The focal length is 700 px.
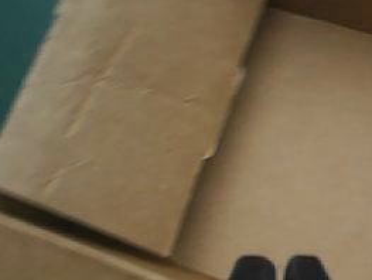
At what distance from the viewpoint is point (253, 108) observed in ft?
1.42

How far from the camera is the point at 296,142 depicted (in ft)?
1.38

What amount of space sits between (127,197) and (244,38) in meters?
0.11

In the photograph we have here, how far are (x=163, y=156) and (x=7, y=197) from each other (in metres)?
0.08

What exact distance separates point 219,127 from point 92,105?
76mm

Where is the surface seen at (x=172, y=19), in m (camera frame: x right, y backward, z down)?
(-0.007, -0.379, -0.065)

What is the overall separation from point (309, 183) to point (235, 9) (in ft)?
0.36

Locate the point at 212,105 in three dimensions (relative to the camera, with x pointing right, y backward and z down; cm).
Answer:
(1.5, -39.1, -1.9)

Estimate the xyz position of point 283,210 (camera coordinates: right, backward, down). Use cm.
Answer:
(5.7, -40.9, 4.1)

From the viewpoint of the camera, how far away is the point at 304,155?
1.366ft

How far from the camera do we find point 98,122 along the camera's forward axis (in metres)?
0.36

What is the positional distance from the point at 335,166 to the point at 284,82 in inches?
2.49

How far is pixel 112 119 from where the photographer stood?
363 mm

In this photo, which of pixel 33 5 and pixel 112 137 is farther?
pixel 33 5

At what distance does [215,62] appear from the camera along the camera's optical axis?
39.2 centimetres

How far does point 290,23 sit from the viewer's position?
446 mm

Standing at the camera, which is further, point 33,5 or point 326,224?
point 33,5

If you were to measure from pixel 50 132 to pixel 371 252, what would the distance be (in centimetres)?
18.8

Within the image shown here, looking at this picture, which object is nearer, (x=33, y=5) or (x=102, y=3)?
(x=102, y=3)

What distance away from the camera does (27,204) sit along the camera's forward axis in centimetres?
34.9

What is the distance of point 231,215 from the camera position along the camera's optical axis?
0.41m
